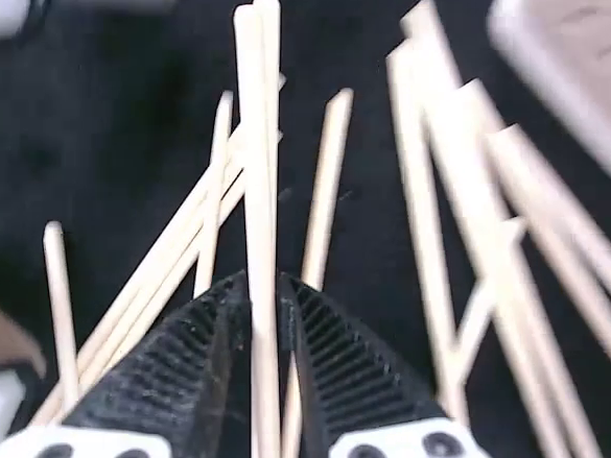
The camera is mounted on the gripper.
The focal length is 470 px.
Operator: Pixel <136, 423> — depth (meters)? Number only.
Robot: 0.080
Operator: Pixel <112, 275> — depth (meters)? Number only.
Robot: 0.183
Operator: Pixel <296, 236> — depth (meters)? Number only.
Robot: 0.184
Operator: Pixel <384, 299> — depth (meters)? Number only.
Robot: 0.185
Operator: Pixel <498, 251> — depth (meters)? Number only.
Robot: 0.185
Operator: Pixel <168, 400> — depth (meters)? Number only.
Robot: 0.086
